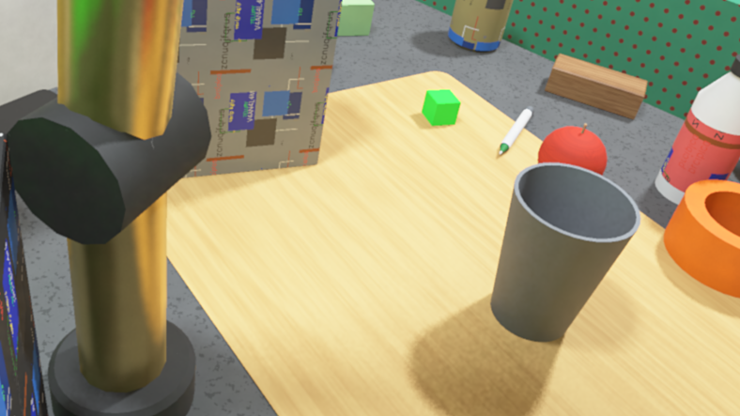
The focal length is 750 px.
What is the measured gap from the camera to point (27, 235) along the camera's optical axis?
0.57m

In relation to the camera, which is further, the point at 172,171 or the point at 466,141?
the point at 466,141

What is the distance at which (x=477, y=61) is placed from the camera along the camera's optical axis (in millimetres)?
943

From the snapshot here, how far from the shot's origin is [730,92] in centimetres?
69.4

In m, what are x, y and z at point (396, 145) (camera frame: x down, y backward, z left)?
(-0.064, -0.755, -0.027)

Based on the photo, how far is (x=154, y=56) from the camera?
1.004 ft

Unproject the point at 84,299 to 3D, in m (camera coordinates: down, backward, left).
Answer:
(0.048, -0.388, 0.150)

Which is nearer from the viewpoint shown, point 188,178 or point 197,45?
point 197,45

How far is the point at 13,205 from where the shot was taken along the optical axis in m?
0.32

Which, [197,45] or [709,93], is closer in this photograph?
[197,45]

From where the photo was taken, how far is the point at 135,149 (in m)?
0.33

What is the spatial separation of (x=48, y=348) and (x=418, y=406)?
0.25 m

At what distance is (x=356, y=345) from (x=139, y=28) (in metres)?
0.31

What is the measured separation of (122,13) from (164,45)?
26 mm

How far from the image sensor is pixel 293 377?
504 millimetres

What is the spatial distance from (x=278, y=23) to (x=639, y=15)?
0.58 m

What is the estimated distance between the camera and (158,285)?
0.40 meters
